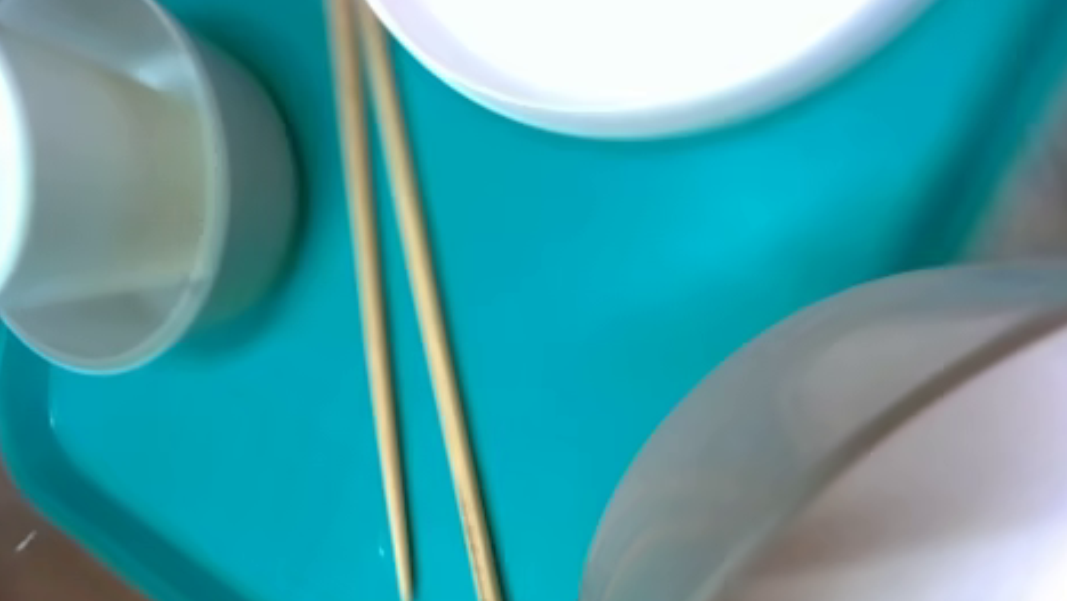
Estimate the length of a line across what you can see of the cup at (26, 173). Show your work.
Real size ≈ 6.6 cm
Endpoints: (26, 37), (26, 305)
Size in pixels = 305 − 37 = 268 px
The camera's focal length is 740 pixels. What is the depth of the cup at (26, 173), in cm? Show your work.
Depth = focal length × real size ÷ size in pixels = 740 × 6.6 ÷ 268 = 18.2 cm
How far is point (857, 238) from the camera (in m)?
0.191
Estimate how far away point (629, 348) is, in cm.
21.8
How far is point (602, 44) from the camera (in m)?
0.200
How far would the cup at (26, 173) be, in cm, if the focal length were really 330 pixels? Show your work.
Depth = focal length × real size ÷ size in pixels = 330 × 6.6 ÷ 268 = 8.1 cm
